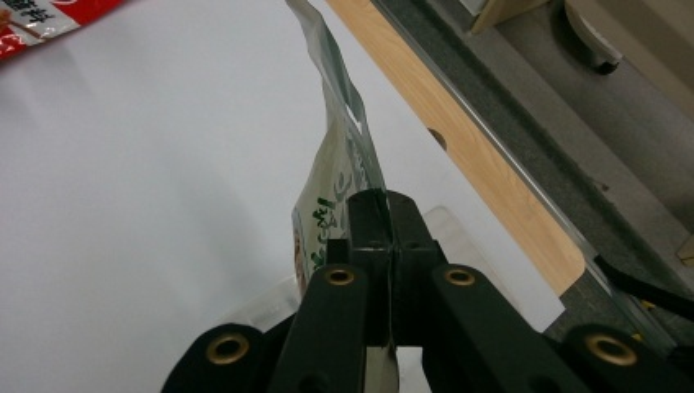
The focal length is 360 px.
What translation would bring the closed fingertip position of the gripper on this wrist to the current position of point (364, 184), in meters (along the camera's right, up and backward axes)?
(-0.003, 0.010, 0.000)

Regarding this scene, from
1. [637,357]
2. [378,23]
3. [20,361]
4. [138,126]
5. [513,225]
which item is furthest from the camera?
[378,23]

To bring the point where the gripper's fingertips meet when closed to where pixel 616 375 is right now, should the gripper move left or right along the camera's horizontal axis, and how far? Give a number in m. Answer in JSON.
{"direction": "right", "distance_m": 0.029}

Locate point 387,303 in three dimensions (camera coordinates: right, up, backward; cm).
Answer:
(0.9, -2.5, -8.2)

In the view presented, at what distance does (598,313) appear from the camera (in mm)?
1123

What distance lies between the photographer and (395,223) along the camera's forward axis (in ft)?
0.293

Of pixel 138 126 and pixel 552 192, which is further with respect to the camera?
pixel 552 192

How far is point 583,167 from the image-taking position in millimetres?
1329

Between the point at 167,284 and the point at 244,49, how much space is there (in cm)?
30.1

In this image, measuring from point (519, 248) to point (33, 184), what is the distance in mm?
521

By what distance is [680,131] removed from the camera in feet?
4.973

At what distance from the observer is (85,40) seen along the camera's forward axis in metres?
0.416

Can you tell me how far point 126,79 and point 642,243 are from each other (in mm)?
1574

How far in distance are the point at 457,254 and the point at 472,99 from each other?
1.183 meters

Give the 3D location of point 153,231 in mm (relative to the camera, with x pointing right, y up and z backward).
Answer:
(-188, -35, -345)

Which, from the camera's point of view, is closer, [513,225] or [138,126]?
[138,126]

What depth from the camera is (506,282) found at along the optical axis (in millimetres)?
402

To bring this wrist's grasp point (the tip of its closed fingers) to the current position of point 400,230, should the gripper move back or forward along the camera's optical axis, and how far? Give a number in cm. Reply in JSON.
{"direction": "back", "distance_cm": 2.6}

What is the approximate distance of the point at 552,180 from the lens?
128.0cm

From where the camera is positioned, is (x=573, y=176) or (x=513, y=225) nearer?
(x=513, y=225)

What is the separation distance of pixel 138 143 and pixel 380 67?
1.092 feet

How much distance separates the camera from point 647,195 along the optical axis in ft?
4.383

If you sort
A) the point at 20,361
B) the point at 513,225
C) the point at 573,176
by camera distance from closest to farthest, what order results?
the point at 20,361 < the point at 513,225 < the point at 573,176

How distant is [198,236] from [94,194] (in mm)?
111

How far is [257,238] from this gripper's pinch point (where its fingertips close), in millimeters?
273

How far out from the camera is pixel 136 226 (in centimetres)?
34.4

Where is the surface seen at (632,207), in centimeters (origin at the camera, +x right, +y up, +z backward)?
(105.5, -4.1, -130.0)
